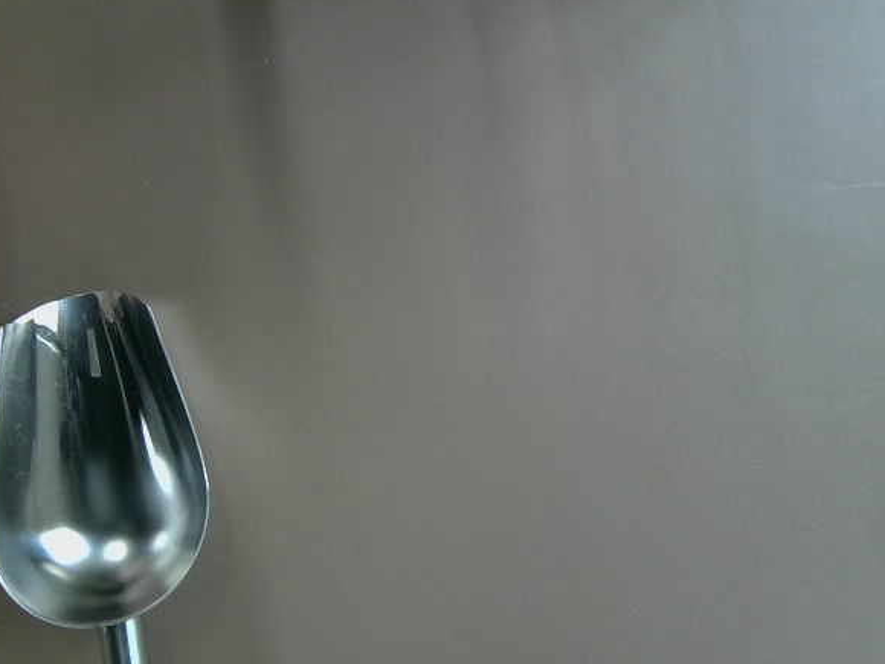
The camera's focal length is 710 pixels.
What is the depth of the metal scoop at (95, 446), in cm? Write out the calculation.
Real span ≈ 14.6 cm
Edges: (95, 293), (95, 626)
Span in the image = 626 − 293 = 333 px
Depth = focal length × real span ÷ span in the image = 710 × 14.6 ÷ 333 = 31.1 cm
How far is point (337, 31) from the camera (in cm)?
34.5
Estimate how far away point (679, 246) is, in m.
0.36
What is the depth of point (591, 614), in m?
0.36
